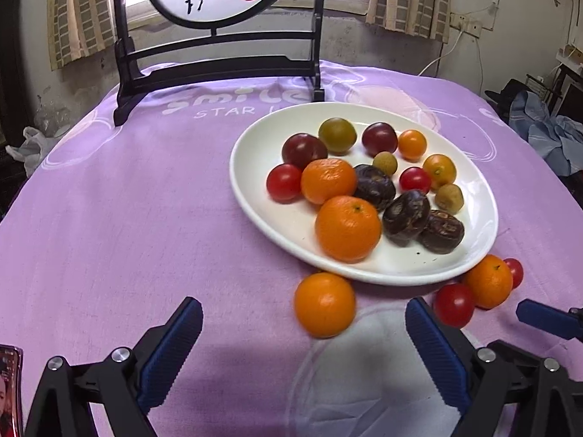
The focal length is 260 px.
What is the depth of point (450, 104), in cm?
42.0
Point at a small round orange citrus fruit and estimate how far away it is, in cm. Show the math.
Position in the image: (324, 299)
Opposite edges: (294, 305), (355, 305)
Apparent size = 355 - 294 = 61 px
Real size ≈ 3.5 cm
Distance = focal length × real size / apparent size = 260 × 3.5 / 61 = 14.9 cm
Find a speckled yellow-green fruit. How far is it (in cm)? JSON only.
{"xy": [384, 160], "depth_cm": 23.6}
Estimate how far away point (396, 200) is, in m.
0.197
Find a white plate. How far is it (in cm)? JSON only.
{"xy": [286, 224], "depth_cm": 20.5}
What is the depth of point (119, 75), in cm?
31.8
